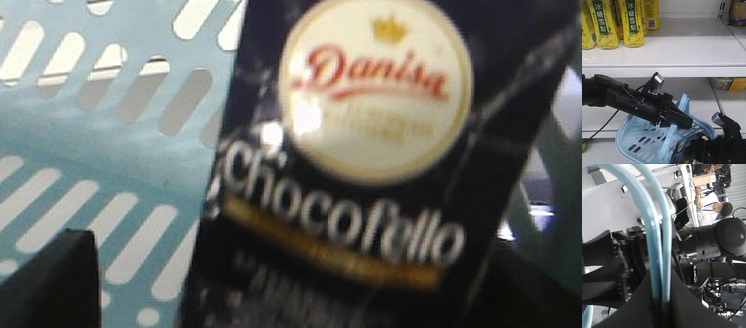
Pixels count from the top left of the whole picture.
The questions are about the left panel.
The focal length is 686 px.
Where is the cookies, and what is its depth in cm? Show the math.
Position in the image: (372, 198)
Edge pixels: (215, 151), (503, 213)
Size in pixels = √((503 - 215)² + (213 - 151)²) = 295 px
Real size ≈ 3.8 cm
Distance = focal length × real size / size in pixels = 686 × 3.8 / 295 = 8.8 cm
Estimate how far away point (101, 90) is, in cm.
26.5
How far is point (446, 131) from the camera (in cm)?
8.6
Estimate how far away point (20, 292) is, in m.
0.091
